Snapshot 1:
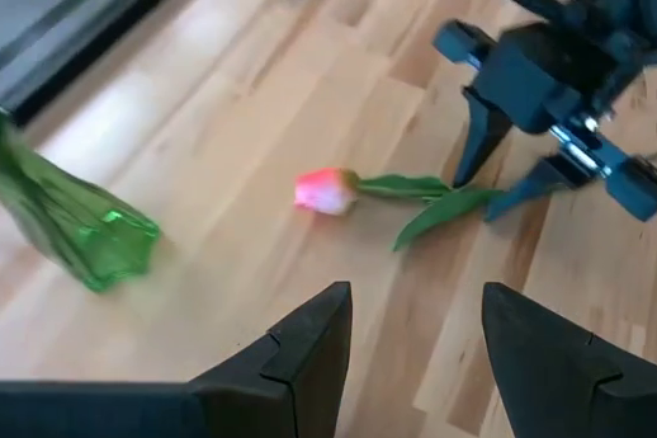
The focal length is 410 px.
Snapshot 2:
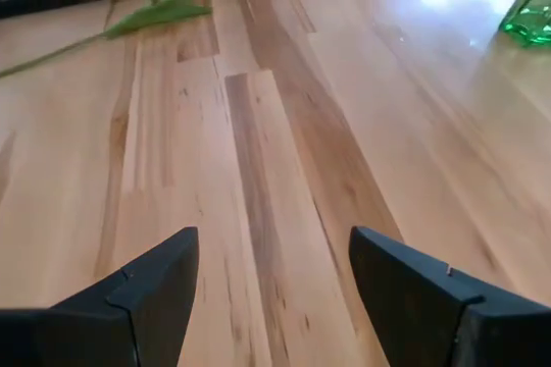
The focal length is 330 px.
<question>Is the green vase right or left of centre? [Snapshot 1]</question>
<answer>left</answer>
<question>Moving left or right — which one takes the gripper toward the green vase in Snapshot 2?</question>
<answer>right</answer>
